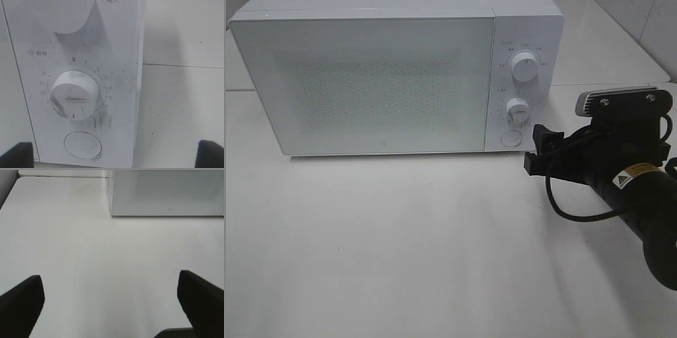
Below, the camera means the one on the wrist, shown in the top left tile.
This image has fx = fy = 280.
* **the round door button at column 83, row 145 observed depth (metres):** 0.26
* **the round door button at column 83, row 145 horizontal side vs hand:** left
